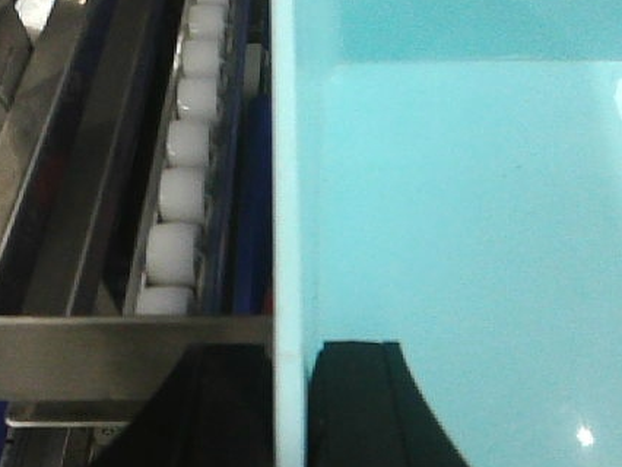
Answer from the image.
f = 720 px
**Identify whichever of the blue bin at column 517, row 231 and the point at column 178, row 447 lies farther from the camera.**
blue bin at column 517, row 231

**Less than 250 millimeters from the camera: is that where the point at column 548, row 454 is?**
yes

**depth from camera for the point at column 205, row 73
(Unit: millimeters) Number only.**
430

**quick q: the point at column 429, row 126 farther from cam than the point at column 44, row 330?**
no

